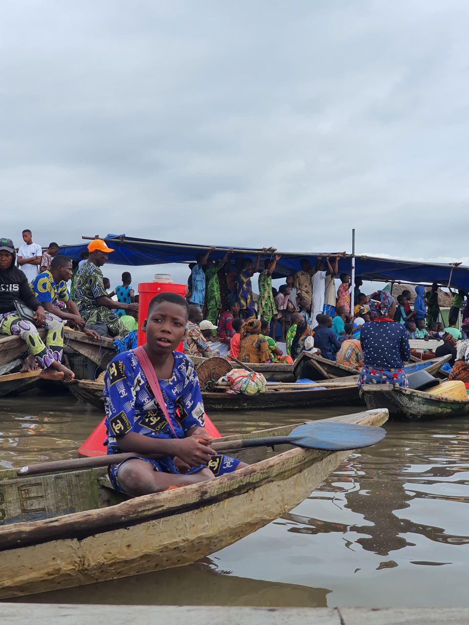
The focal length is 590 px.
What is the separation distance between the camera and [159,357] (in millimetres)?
2850

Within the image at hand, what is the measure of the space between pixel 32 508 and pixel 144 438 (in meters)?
0.73

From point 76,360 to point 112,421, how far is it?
559 centimetres

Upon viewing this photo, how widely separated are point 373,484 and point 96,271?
435 cm

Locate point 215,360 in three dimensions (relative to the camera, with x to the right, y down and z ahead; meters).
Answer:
(-0.25, 0.62, 7.59)

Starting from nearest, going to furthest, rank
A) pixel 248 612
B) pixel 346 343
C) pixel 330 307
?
1. pixel 248 612
2. pixel 346 343
3. pixel 330 307

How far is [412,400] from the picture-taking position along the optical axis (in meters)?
6.86

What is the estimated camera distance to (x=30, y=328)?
22.2 feet

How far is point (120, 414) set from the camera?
2.73 metres

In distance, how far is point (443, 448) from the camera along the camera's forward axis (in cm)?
566

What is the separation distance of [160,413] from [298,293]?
1006 centimetres

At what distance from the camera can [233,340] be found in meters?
9.95

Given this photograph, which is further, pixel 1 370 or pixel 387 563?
pixel 1 370

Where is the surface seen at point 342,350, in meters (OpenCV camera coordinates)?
(1.79, 0.63, 9.79)

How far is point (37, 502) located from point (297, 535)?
1386mm

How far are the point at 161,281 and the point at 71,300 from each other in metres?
3.03

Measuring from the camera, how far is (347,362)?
973cm

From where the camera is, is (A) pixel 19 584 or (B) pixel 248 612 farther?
(A) pixel 19 584

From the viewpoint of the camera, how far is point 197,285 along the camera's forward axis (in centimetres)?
1147

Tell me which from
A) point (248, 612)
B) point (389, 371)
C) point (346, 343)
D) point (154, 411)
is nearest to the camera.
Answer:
point (248, 612)

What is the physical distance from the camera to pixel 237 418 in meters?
7.29

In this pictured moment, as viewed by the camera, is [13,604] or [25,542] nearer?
[13,604]

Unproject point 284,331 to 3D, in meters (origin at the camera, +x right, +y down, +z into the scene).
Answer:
(1.11, 0.43, 13.20)
